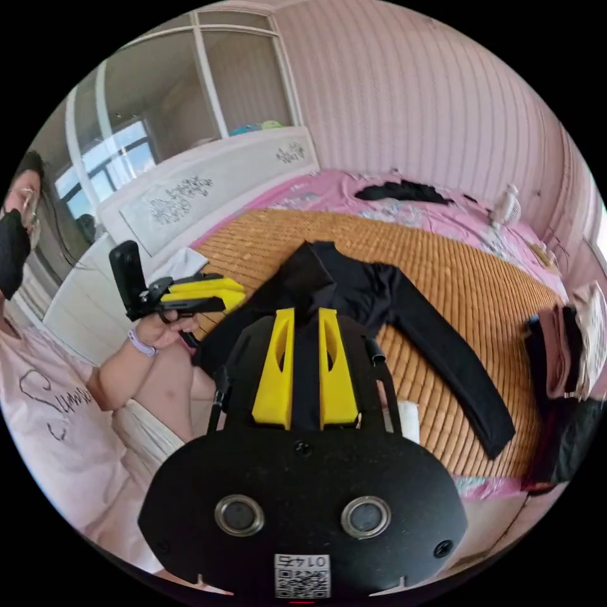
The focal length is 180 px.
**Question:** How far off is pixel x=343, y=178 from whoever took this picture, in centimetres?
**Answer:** It's 139.2 centimetres away.

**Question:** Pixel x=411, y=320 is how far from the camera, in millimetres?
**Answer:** Maybe 435 millimetres.

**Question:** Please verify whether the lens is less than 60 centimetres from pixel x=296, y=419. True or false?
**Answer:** true

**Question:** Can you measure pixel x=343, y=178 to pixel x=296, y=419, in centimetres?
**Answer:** Looks like 186.1 centimetres.

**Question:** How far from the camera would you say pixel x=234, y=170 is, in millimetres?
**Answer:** About 1036 millimetres from the camera.

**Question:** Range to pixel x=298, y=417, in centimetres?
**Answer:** About 34.9 centimetres from the camera.

